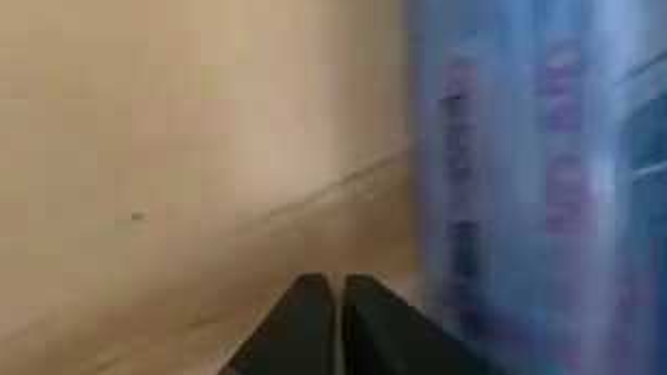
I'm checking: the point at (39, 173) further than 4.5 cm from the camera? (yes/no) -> yes
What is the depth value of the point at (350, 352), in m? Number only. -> 0.093
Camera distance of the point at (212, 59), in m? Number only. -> 0.103
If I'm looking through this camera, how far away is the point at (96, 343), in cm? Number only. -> 10.1
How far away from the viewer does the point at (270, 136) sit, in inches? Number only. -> 4.2
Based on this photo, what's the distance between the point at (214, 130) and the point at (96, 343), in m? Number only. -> 0.036
